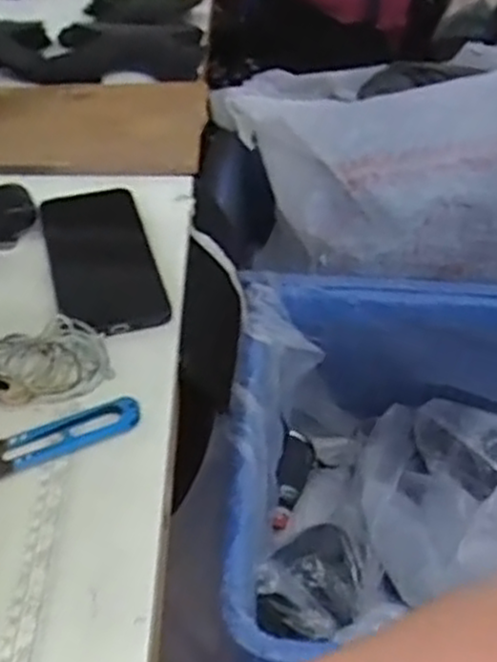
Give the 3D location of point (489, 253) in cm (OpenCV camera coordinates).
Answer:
(26.8, -8.7, 85.3)

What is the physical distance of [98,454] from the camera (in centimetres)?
44.1

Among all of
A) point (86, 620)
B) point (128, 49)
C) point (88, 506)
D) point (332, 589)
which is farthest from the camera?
point (128, 49)

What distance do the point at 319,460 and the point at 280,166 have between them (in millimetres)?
370

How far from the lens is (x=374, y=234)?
0.862m

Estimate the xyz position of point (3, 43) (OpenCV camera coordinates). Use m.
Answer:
(-0.262, -0.307, 0.784)

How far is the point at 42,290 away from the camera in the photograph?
0.537 metres

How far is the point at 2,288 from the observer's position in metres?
0.546

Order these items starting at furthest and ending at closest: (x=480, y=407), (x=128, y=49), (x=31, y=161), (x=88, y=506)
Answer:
(x=480, y=407) → (x=128, y=49) → (x=31, y=161) → (x=88, y=506)

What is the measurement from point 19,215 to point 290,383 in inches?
15.25

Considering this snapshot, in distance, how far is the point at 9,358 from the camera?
0.492 metres

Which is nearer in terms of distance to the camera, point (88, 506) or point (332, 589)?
point (88, 506)

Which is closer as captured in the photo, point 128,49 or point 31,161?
point 31,161

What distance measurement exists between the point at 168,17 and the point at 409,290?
46.3 cm

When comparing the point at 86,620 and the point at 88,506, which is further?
the point at 88,506

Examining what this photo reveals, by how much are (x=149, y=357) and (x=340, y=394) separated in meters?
0.461

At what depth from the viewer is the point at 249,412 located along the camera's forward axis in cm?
70.3

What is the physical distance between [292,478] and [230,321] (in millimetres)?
396

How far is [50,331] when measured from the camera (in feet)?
1.650

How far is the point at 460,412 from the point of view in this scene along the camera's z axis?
0.892m

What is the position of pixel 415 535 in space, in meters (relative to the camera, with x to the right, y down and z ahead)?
(0.162, 0.198, 0.755)

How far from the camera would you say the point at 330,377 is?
90.1cm

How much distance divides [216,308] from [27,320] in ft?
0.459
